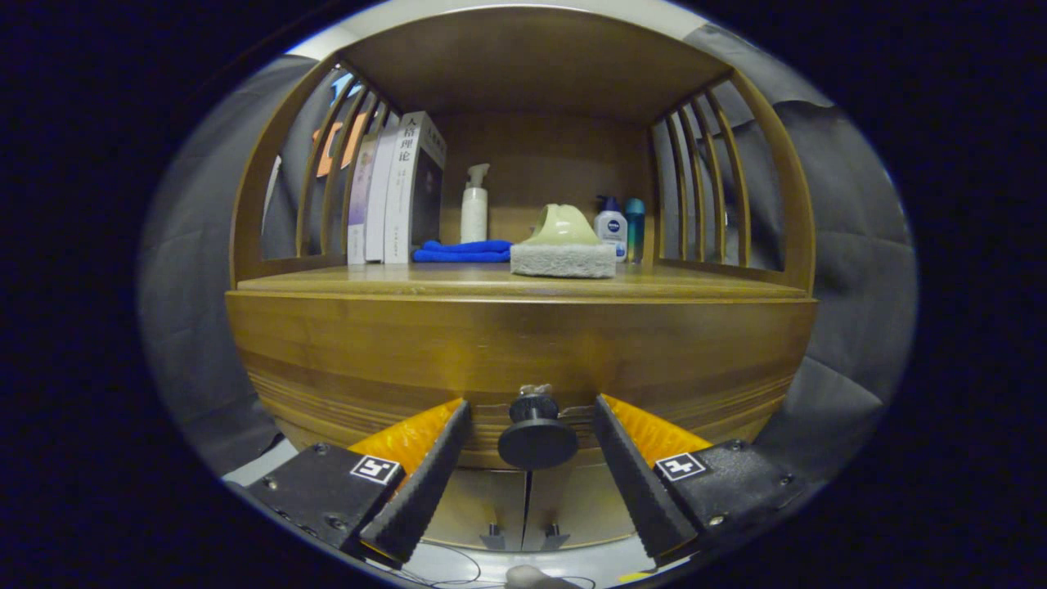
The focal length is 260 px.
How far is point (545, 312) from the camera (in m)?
0.127
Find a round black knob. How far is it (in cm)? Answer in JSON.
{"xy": [540, 440], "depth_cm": 9.9}
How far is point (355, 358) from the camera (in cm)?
12.7
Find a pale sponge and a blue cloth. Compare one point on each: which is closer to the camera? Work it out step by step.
Pale sponge: at (572, 260), depth ≈ 15.2 cm
Blue cloth: at (488, 250), depth ≈ 33.5 cm
Depths: 15.2 < 33.5
Closer: pale sponge
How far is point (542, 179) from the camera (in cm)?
44.9
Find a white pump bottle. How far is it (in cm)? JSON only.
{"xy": [474, 197], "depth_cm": 41.0}
